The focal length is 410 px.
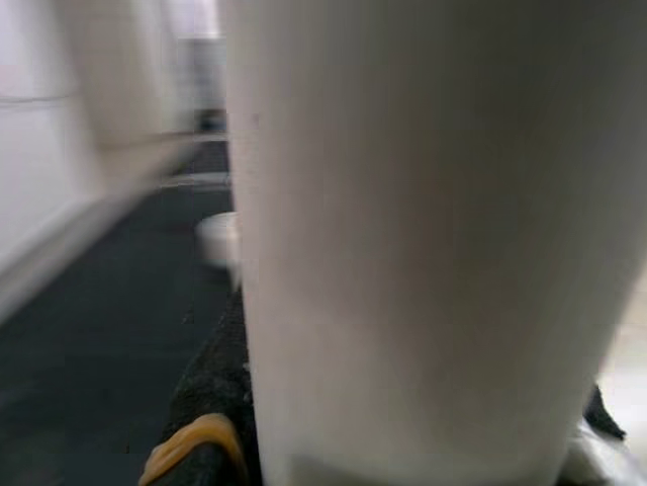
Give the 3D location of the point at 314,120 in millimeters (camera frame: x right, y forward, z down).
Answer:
(-1, 44, -13)

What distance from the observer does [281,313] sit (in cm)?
5.5

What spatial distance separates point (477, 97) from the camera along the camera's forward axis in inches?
1.59

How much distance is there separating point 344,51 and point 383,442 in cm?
5.1

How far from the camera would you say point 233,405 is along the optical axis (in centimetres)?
6.3

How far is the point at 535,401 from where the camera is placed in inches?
2.21

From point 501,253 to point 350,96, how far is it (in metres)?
0.024

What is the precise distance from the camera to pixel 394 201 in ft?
0.147

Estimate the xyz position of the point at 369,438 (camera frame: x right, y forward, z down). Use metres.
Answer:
(0.006, 0.058, 0.028)

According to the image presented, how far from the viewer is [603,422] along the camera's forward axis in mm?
66

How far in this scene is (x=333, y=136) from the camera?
0.044m

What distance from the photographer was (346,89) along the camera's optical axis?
4.2cm

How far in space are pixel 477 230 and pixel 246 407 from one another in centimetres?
4.4

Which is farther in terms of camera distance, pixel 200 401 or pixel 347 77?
pixel 200 401

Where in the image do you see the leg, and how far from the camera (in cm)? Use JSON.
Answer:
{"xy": [404, 233], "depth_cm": 4.6}

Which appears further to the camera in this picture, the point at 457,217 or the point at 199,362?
the point at 199,362

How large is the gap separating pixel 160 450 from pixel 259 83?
0.054m
